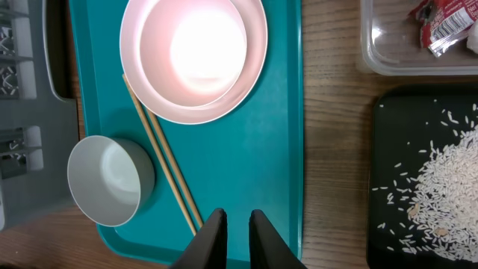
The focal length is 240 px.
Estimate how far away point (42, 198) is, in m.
0.333
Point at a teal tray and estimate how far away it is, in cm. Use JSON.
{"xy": [240, 152], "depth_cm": 30.0}
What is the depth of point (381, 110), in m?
0.249
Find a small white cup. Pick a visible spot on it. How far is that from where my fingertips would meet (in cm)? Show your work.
Where the fingertips would meet: at (236, 222), depth ≈ 9.5 cm
Small white cup: at (110, 165), depth ≈ 35.9 cm
Ahead = object depth - fingertip depth = 35.9 - 9.5 = 26.4 cm
Right of the fingertips ≈ -18.8 cm
Down from the fingertips ≈ 1.3 cm
Distance = √(ahead² + right² + down²) = √(26.4² + (-18.8)² + 1.3²) = 32.4 cm
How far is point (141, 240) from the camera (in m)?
0.367
